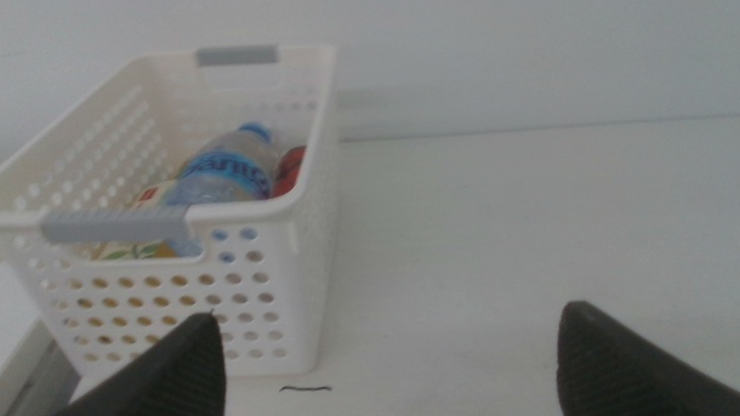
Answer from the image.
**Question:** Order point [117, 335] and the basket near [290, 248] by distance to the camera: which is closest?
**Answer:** The closer one is the basket near [290, 248].

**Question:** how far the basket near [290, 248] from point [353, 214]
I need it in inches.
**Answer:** Just about 9.4 inches.

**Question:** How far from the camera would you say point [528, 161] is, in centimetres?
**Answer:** Somewhere near 56.7 centimetres.

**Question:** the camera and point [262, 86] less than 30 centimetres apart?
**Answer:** No

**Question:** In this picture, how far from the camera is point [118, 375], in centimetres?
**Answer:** It's 9.1 centimetres away.

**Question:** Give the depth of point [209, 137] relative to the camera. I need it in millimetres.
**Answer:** Point [209, 137] sits about 526 millimetres away.

